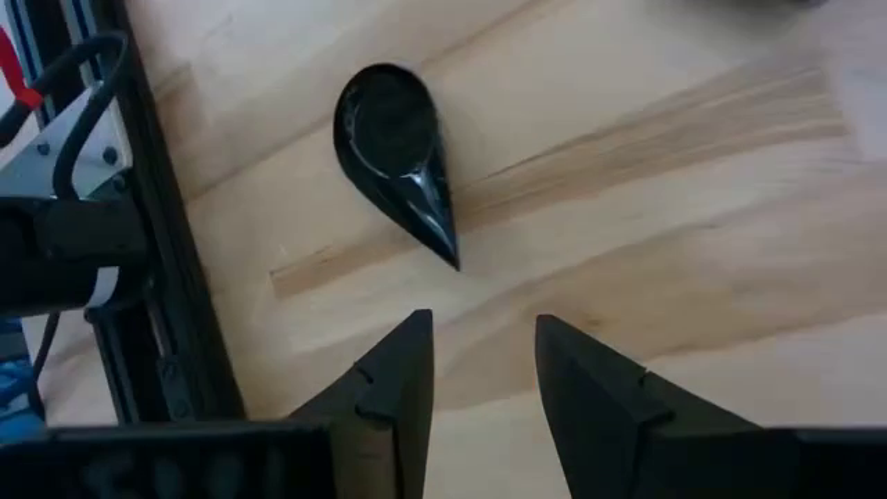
1. How far should the end effector advance along its axis to be level with the dark teardrop plate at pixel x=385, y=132?
9.4 cm
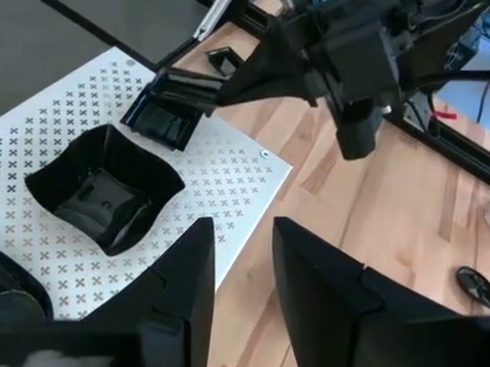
2. How far should the end effector advance along its axis to be level with the wavy-edged black plate at pixel x=107, y=186?
19.7 cm
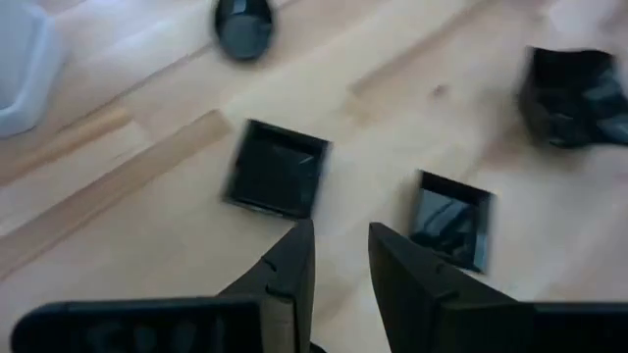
3. How far should the end effector advance along its axis to be level with the small square black plate at pixel x=278, y=167?
11.9 cm
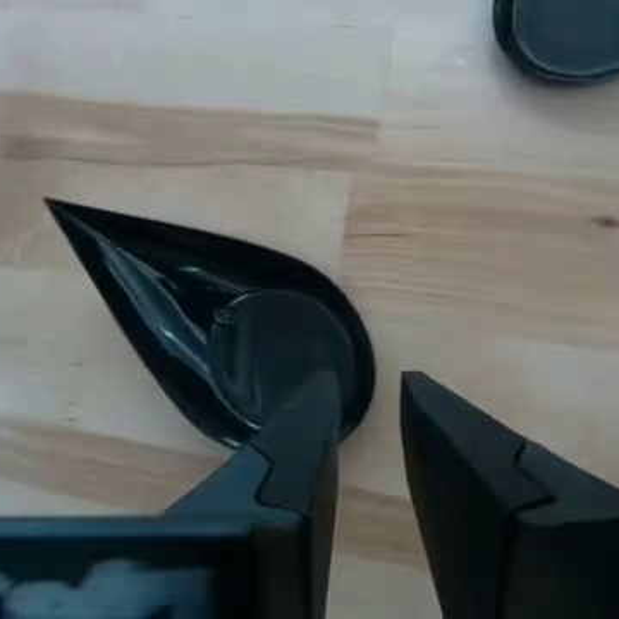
4. How far should the end effector advance along its axis to be level with the glossy black teardrop plate at pixel x=239, y=324?
4.3 cm
